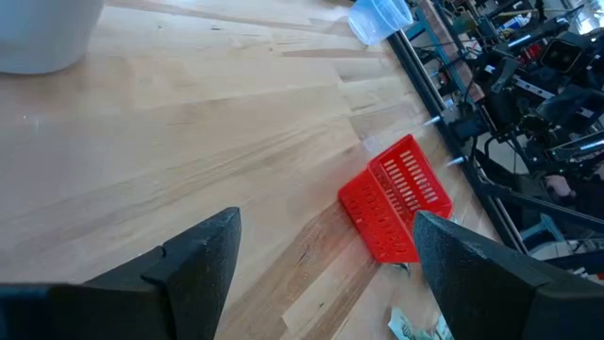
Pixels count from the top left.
closer: the spot at (266, 45) or the spot at (206, 42): The spot at (206, 42).
closer: the spot at (245, 62) or the spot at (133, 155): The spot at (133, 155).
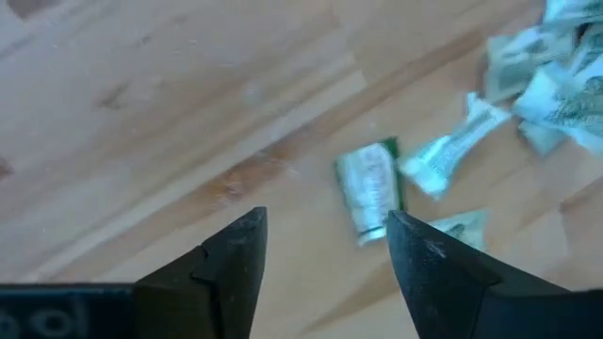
closer: the spot at (164, 108) or the spot at (253, 245): The spot at (253, 245).
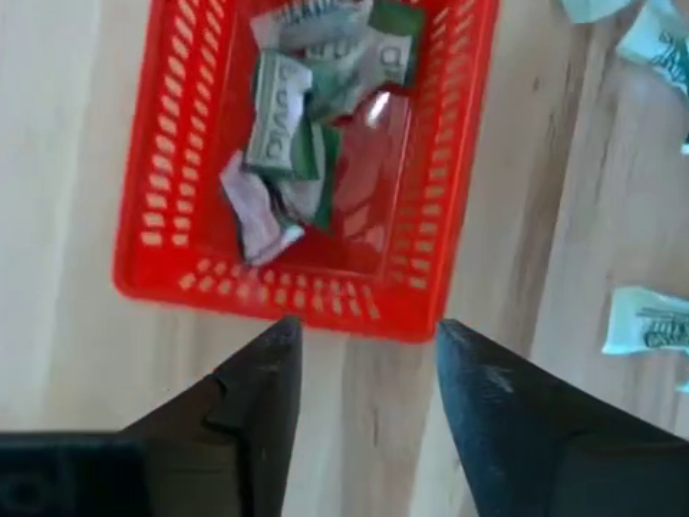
closer: the spot at (683, 66) or the spot at (445, 155): The spot at (445, 155).
